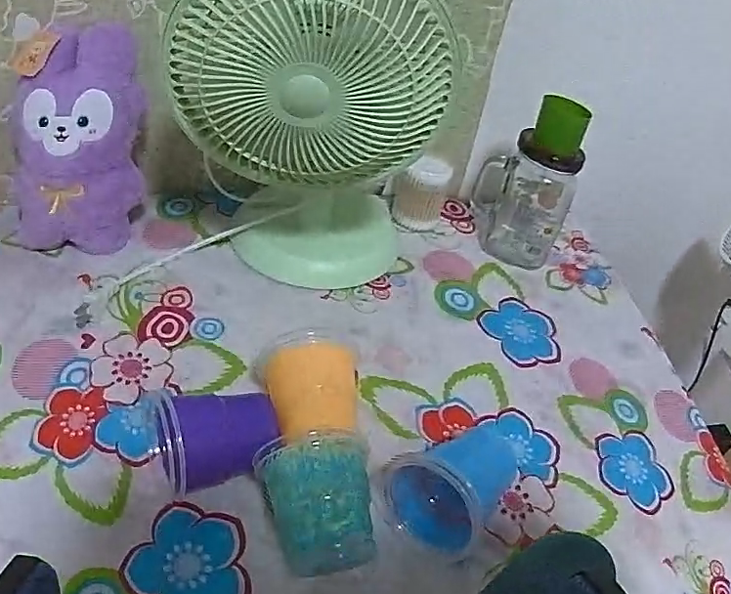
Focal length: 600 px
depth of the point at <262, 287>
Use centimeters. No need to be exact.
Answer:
57
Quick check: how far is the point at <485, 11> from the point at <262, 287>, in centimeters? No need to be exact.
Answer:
39
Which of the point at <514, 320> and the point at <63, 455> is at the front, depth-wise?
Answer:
point at <63, 455>
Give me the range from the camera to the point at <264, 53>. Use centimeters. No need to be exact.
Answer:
38
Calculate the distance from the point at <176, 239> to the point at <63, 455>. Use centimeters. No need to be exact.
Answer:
27
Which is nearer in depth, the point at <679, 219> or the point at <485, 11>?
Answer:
point at <485, 11>
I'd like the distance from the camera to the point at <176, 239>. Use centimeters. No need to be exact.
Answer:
60
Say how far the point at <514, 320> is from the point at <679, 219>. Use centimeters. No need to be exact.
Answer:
48
